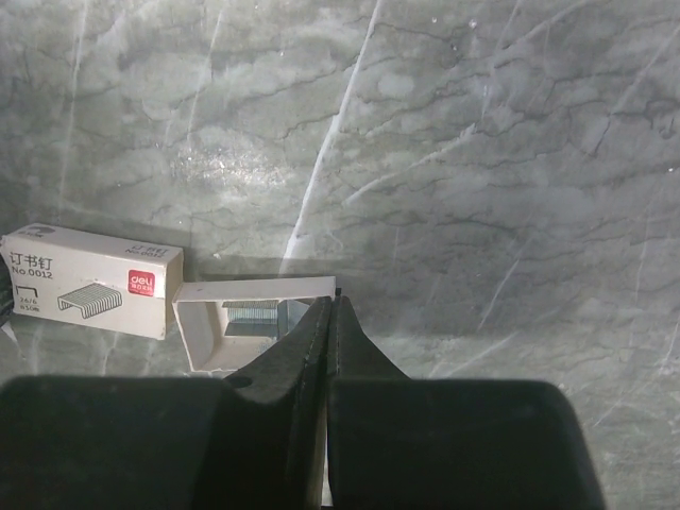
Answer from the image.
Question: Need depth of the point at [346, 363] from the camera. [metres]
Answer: About 0.084 metres.

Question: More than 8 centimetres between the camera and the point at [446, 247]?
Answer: yes

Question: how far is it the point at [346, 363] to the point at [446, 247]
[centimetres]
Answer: I'd say 7.2 centimetres.

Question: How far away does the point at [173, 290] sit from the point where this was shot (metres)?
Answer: 0.145 metres, roughly.

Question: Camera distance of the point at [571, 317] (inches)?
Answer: Estimated at 6.1 inches.

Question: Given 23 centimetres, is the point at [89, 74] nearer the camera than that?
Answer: yes

